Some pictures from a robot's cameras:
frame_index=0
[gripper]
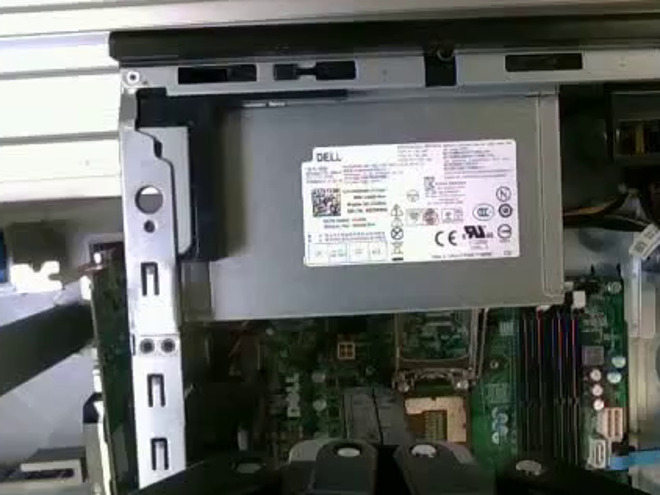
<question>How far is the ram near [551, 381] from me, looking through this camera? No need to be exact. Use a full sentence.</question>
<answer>Measured from the camera, the ram near [551, 381] is 0.37 m away.</answer>
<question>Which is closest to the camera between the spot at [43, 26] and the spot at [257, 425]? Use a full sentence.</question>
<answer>In this photo, of the spot at [43, 26] and the spot at [257, 425], the one closer to the camera is the spot at [257, 425].</answer>
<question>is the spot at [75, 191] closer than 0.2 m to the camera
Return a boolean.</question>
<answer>False</answer>
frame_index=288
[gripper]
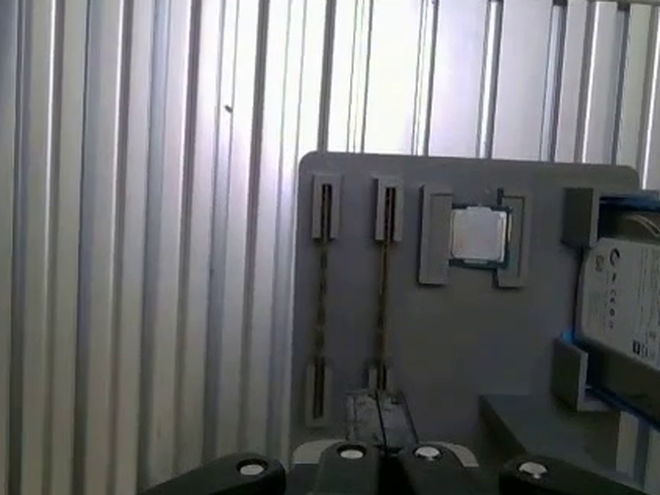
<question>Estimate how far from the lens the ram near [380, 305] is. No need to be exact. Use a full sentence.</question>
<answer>Relative to the camera, the ram near [380, 305] sits at a depth of 0.37 m.</answer>
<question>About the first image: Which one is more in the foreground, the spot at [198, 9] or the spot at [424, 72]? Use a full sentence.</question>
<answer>Checking the spot at [198, 9] against the spot at [424, 72], the one with less depth is the spot at [424, 72].</answer>
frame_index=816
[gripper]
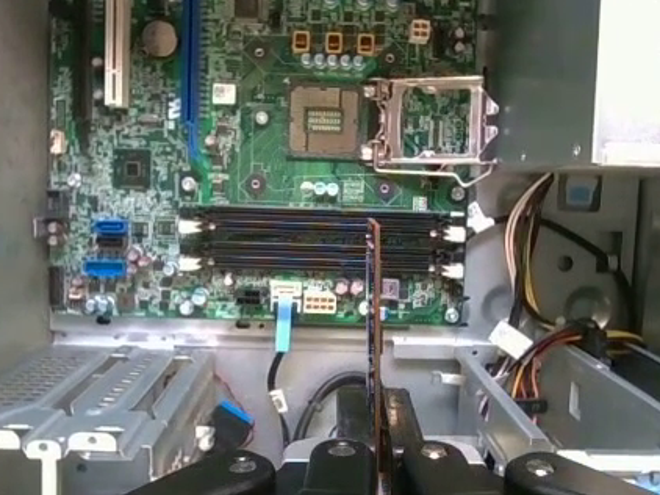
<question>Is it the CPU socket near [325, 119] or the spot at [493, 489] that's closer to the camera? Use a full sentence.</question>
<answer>The CPU socket near [325, 119] and the spot at [493, 489] differ in depth, and the closer of them is the spot at [493, 489].</answer>
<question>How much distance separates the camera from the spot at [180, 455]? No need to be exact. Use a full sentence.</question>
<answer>The camera sees the spot at [180, 455] at a depth of 0.29 m.</answer>
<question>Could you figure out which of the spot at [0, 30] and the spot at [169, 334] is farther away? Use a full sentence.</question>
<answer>From the camera's viewpoint, the farther of the spot at [0, 30] and the spot at [169, 334] is the spot at [169, 334].</answer>
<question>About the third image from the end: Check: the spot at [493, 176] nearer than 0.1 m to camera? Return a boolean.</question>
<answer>False</answer>
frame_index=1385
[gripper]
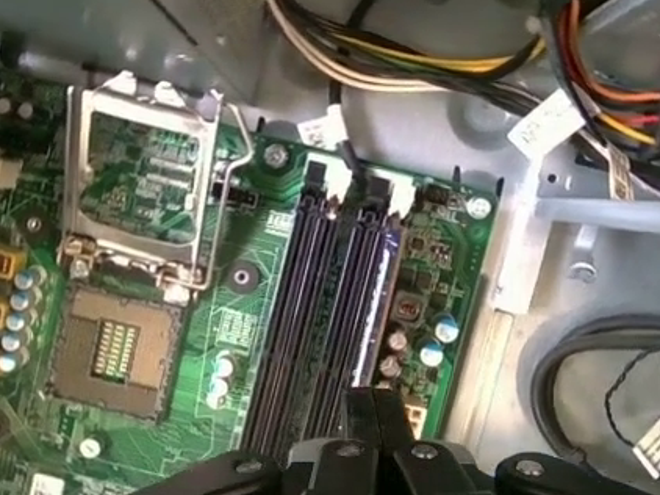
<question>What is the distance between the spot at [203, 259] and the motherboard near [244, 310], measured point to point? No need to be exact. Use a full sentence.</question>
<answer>The distance of the spot at [203, 259] from the motherboard near [244, 310] is about 0.02 m.</answer>
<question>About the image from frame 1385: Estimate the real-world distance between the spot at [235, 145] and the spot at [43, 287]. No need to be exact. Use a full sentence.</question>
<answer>Going straight from the spot at [235, 145] to the spot at [43, 287] covers 0.08 m.</answer>
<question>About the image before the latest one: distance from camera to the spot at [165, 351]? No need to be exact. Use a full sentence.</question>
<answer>From where the picture was taken, the spot at [165, 351] is about 0.36 m away.</answer>
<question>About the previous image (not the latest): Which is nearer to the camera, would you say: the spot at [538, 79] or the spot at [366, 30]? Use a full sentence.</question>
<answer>From the camera's viewpoint, the closer of the spot at [538, 79] and the spot at [366, 30] is the spot at [538, 79].</answer>
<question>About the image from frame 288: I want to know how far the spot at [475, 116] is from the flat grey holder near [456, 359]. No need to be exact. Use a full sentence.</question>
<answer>The distance separating the spot at [475, 116] and the flat grey holder near [456, 359] is roughly 0.15 m.</answer>
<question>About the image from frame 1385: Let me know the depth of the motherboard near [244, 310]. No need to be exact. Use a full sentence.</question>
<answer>From where the picture was taken, the motherboard near [244, 310] is about 0.22 m away.</answer>
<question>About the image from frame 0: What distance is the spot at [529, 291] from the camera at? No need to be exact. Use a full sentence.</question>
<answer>The estimated depth of the spot at [529, 291] from the camera is 0.23 m.</answer>
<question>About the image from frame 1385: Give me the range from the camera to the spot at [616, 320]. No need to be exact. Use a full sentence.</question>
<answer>The distance from the camera to the spot at [616, 320] is 0.22 m.</answer>
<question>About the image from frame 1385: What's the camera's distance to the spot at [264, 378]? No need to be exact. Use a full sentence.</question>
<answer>The distance from the camera to the spot at [264, 378] is 0.21 m.</answer>
